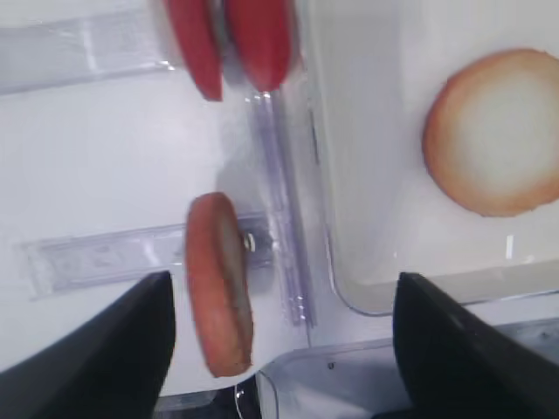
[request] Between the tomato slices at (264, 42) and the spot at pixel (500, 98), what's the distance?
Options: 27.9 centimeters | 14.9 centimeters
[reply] 14.9 centimeters
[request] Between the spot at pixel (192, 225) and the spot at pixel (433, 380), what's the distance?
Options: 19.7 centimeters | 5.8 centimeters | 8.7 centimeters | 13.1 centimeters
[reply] 13.1 centimeters
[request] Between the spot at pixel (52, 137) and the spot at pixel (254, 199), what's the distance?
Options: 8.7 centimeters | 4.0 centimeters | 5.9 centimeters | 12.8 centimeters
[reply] 12.8 centimeters
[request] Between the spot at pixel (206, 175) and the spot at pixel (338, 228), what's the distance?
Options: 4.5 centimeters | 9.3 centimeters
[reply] 9.3 centimeters
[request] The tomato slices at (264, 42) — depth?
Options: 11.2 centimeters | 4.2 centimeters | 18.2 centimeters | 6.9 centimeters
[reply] 18.2 centimeters
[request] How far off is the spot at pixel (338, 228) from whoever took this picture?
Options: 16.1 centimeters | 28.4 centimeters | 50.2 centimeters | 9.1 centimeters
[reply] 28.4 centimeters
